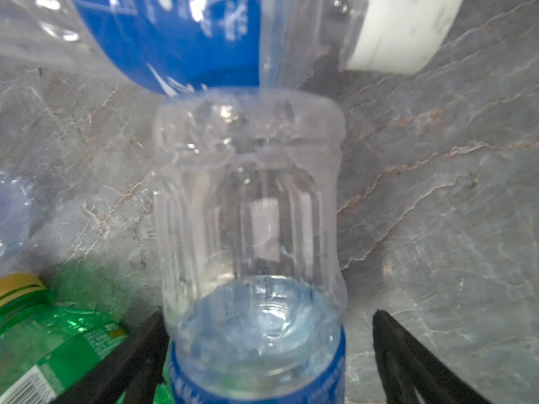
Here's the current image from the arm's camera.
If this camera image were flipped horizontally twice, which side of the white cap at pixel 406,27 would the green bottle at pixel 49,341 be on: right or left?
Answer:
Left
Which fits the blank to make this true, farther from or closer to: 'the green bottle at pixel 49,341 is ___ the camera than the white cap at pixel 406,27'?
Answer:
Farther from
If the robot clears objects from right to left in the image, which does it pick first, the white cap at pixel 406,27 or the green bottle at pixel 49,341?
Answer:
The white cap
